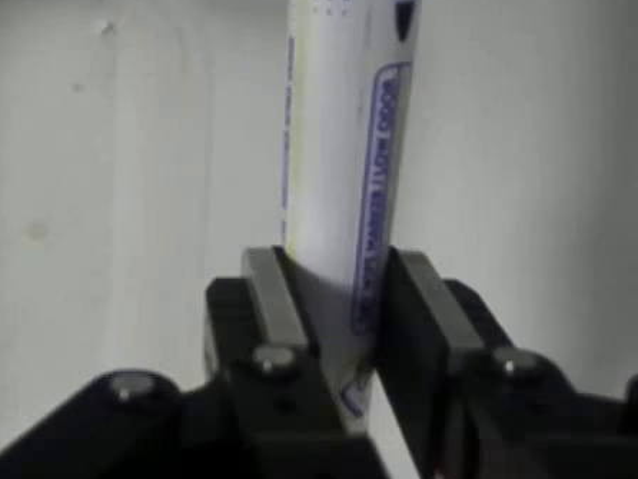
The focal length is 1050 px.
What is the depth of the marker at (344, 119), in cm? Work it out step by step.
True size: about 1.7 cm
Endpoints: (286, 113), (402, 126)
Apparent size = sqrt((402 - 286)^2 + (126 - 113)^2) = 117 px
Depth = focal length * true size / apparent size = 1050 * 1.7 / 117 = 15.3 cm
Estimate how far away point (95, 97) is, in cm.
25.5
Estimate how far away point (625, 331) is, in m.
0.304
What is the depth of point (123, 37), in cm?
25.0
